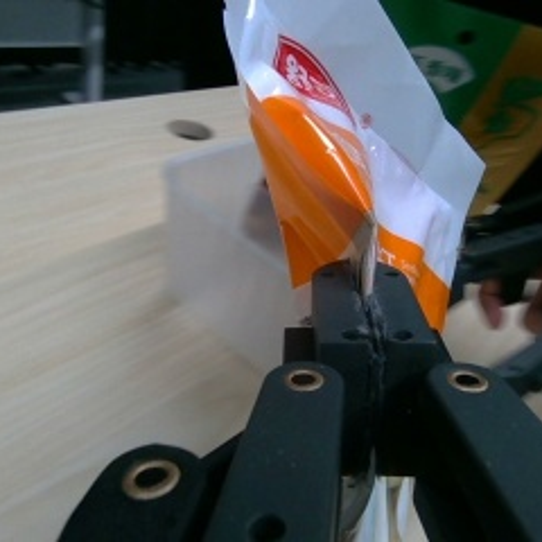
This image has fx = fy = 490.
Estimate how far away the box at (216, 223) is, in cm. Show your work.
Actual size ≈ 13.0 cm
Edges: (201, 151), (244, 357)
Apparent size = √((244 − 201)² + (357 − 151)²) = 210 px
Distance = focal length × actual size / apparent size = 490 × 13.0 / 210 = 30.3 cm
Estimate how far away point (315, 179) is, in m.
0.117
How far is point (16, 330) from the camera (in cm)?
27.7
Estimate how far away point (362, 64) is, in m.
0.141
